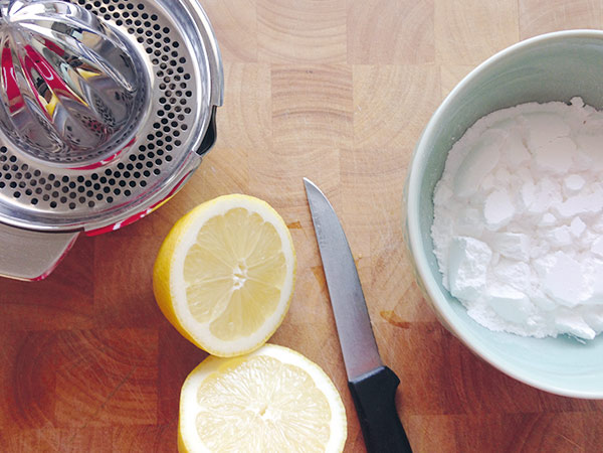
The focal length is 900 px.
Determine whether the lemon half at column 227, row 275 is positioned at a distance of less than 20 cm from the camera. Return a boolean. false
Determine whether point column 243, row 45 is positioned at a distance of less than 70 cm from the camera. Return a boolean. true
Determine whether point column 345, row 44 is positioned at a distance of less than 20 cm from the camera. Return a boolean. false
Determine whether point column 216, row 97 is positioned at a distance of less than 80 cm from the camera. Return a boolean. true
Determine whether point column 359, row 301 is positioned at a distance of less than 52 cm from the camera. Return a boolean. true
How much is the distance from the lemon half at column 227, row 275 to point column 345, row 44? 4.2 in
